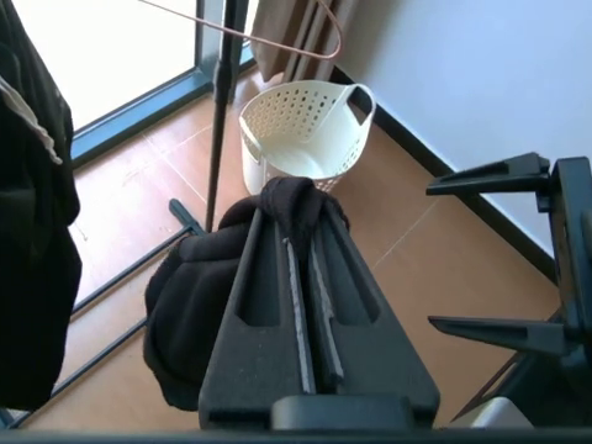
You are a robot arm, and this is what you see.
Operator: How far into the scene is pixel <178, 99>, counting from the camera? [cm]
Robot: approx. 161.7 centimeters
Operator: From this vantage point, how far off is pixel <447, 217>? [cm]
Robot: approx. 169.1 centimeters
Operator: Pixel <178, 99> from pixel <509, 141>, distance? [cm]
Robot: approx. 126.0 centimeters
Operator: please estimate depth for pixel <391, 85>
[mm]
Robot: approx. 1649 millimeters
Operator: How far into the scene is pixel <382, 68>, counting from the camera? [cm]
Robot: approx. 162.7 centimeters
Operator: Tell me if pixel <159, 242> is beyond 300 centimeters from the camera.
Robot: no
